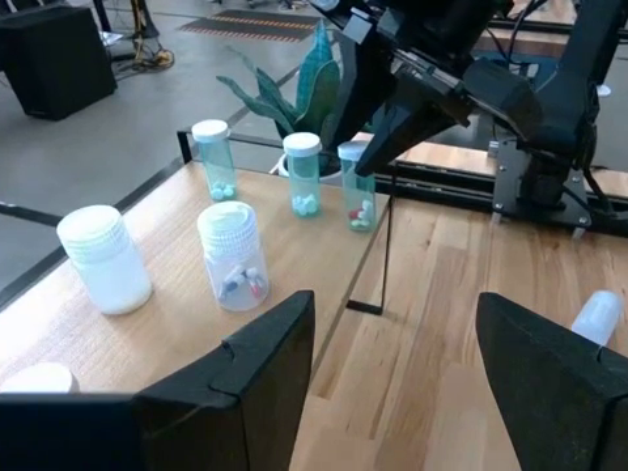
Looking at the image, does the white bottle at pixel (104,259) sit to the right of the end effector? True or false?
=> False.
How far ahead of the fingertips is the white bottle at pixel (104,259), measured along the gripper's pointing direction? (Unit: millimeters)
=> ~120 mm.
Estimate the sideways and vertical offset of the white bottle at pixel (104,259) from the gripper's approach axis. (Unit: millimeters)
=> Left 156 mm and down 36 mm.
